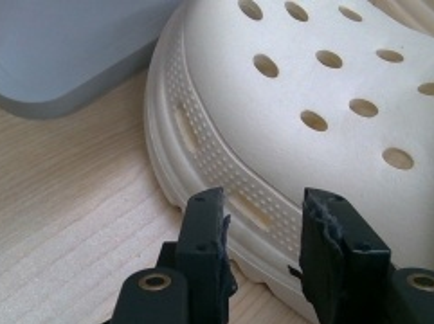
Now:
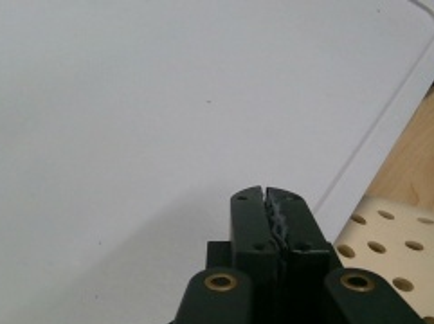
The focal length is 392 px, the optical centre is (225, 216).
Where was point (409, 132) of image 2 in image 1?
out of view
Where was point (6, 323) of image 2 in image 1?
out of view
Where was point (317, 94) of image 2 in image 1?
out of view
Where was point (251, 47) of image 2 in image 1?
out of view
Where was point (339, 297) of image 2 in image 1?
on the gripper
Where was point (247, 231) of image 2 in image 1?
on the gripper
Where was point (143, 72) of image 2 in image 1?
out of view
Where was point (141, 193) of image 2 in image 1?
out of view
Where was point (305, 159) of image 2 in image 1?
out of view
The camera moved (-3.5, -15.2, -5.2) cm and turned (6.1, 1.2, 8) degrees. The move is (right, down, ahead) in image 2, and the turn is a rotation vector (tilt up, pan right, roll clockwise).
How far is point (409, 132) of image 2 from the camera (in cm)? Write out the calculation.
In image 1: out of view, so can't triangulate
Depth ≈ 39.8 cm
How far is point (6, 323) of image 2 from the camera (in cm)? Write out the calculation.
In image 1: out of view, so can't triangulate
Depth ≈ 9.1 cm
